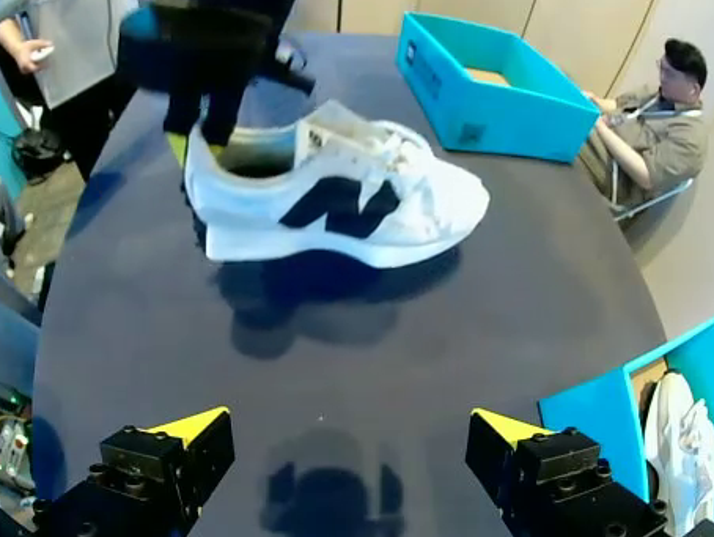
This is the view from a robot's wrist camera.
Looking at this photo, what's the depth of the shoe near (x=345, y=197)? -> about 261 millimetres
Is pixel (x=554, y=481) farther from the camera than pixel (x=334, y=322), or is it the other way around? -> pixel (x=334, y=322)
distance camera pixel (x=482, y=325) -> about 364 millimetres
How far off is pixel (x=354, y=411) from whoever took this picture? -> about 306 millimetres
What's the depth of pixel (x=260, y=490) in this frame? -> about 256 millimetres
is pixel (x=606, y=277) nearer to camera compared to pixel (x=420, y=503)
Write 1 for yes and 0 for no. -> 0
